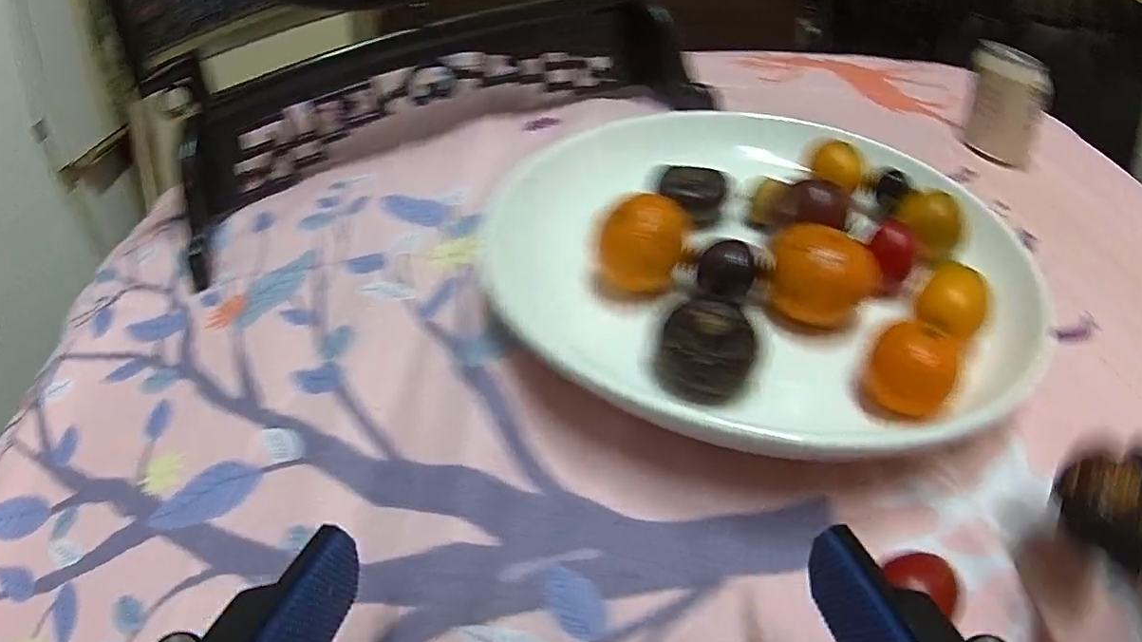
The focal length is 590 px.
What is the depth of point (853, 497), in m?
0.177
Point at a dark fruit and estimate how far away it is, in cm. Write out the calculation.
Pixel: (710, 348)
Edges: (660, 337), (753, 363)
Span in pixels = √((753 − 660)² + (363 − 337)²) = 97 px
Real span ≈ 3.2 cm
Distance from the camera = focal length × real span / span in pixels = 590 × 3.2 / 97 = 19.5 cm
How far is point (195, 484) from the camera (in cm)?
19.8
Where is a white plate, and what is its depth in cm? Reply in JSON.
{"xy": [799, 403], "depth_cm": 20.0}
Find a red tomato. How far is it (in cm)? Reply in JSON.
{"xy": [915, 570], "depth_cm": 13.0}
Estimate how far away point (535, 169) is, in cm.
28.2
